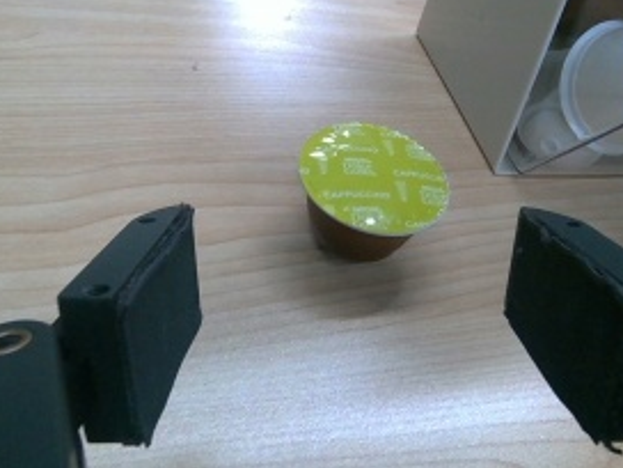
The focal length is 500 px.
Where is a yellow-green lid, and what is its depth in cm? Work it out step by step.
Position in the image: (374, 182)
Edges: (303, 180), (445, 180)
Apparent size = 445 - 303 = 142 px
Physical size ≈ 5.1 cm
Depth = focal length × physical size / apparent size = 500 × 5.1 / 142 = 18.0 cm
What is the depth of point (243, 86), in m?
0.245
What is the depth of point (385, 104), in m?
0.258
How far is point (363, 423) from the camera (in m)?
0.153
